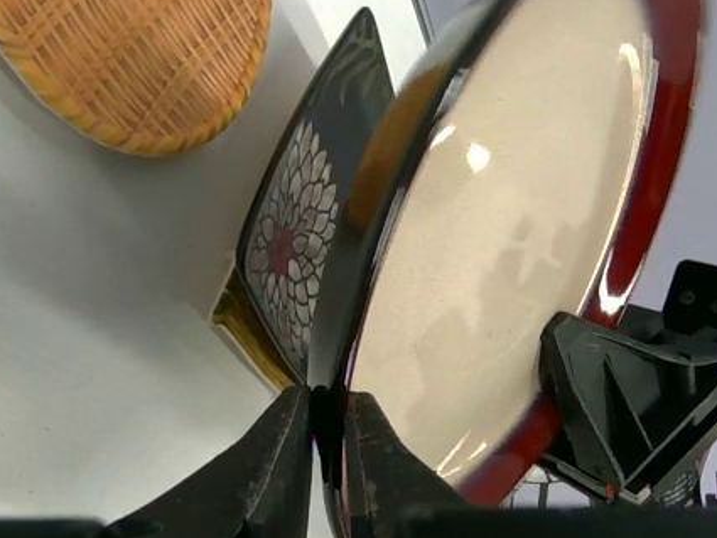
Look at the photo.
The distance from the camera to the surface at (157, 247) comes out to 32.2 centimeters.
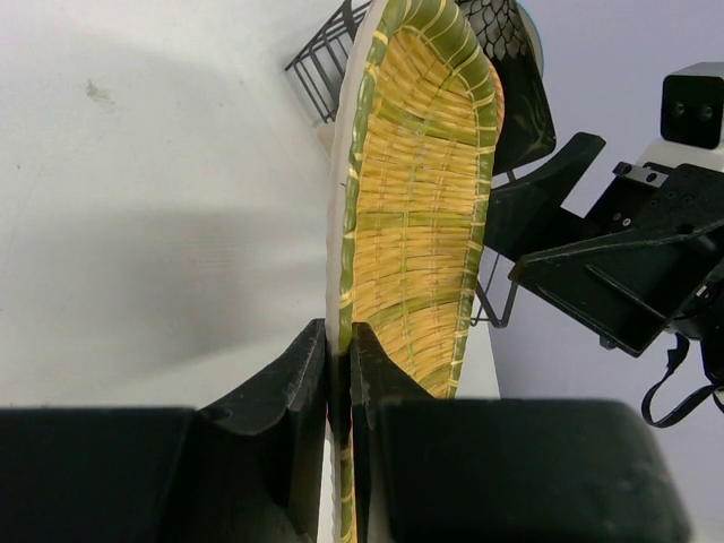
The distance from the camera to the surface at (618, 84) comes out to 69.1 centimeters.
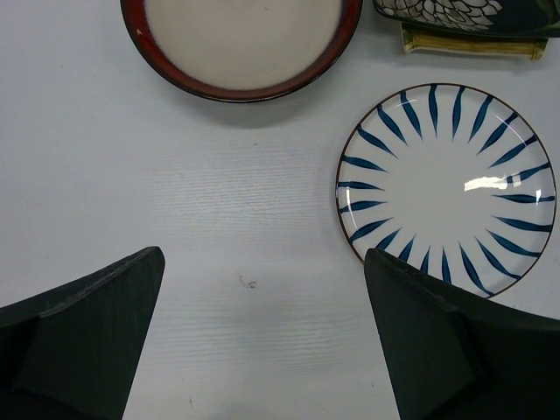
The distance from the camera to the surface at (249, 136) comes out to 31.9 centimeters.
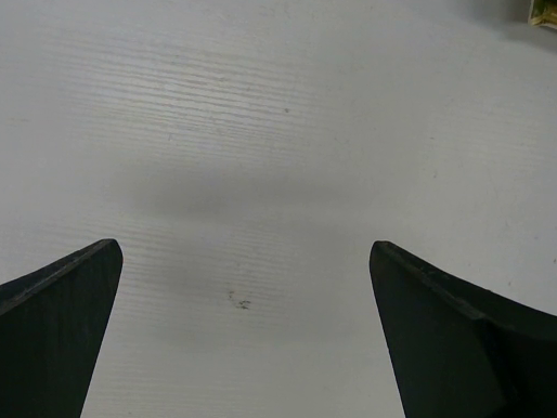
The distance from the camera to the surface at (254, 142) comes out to 26.6 centimeters.
